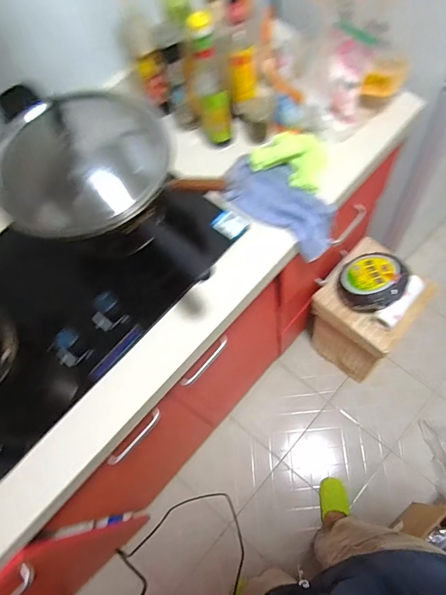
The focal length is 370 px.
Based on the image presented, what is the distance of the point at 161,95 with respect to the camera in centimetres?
93.8

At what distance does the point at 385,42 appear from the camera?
0.831 meters

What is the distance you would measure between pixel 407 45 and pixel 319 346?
940mm

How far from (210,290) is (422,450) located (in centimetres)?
108.7

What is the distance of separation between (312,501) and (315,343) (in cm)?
62.0

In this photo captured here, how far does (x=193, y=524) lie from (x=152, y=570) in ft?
0.658

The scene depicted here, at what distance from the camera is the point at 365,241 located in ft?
3.995

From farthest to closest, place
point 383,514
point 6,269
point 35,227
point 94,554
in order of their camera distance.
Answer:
point 94,554 > point 383,514 > point 6,269 > point 35,227

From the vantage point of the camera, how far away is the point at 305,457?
1340 millimetres

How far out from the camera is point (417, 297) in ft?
3.501

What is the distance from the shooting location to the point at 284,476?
51.62 inches

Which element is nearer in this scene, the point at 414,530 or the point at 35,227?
the point at 35,227

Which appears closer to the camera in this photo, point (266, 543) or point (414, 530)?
point (414, 530)

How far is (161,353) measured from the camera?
2.401 feet

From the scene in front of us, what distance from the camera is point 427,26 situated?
882mm

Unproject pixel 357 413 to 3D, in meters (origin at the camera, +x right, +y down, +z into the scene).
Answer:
(0.539, 0.464, 1.353)

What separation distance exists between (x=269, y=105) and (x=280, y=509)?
1272mm

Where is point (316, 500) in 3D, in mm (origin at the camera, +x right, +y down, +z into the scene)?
(357, 780, 1261)

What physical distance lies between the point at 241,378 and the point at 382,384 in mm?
592

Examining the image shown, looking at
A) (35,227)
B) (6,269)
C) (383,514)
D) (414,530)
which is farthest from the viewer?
(383,514)

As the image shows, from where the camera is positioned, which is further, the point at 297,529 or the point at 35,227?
the point at 297,529

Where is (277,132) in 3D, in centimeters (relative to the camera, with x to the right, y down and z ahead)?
(13.3, -36.2, 91.1)

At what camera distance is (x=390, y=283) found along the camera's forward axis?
101.8cm
